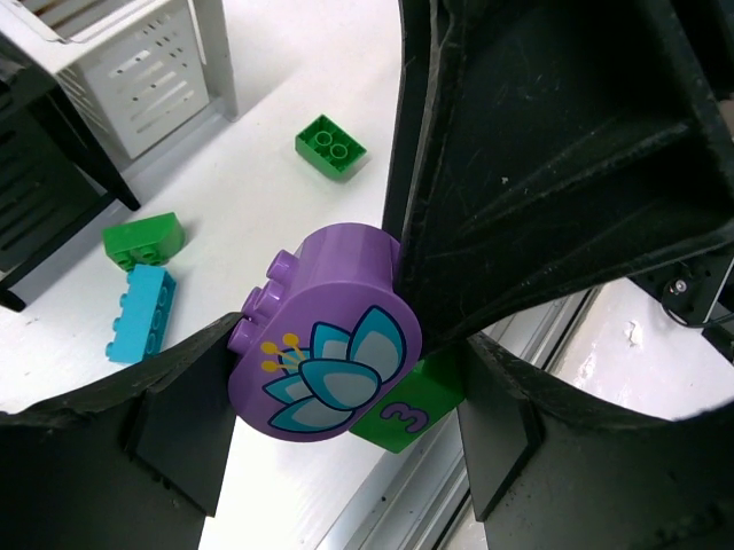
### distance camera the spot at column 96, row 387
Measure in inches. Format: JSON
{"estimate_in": 3.4}

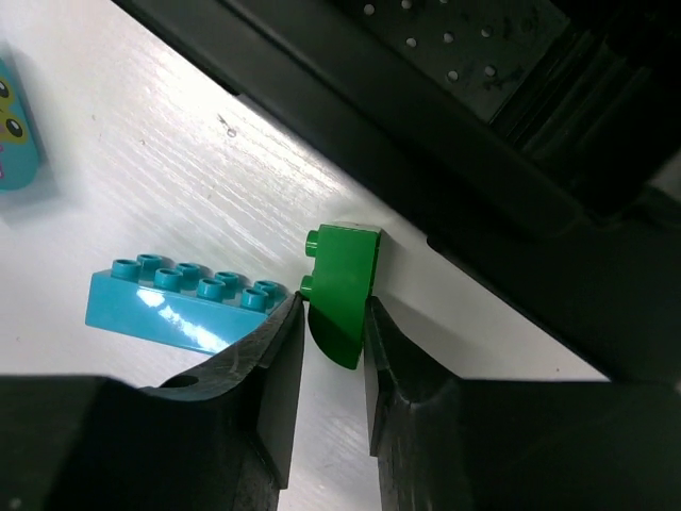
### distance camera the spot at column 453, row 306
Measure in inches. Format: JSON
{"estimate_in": 6.7}

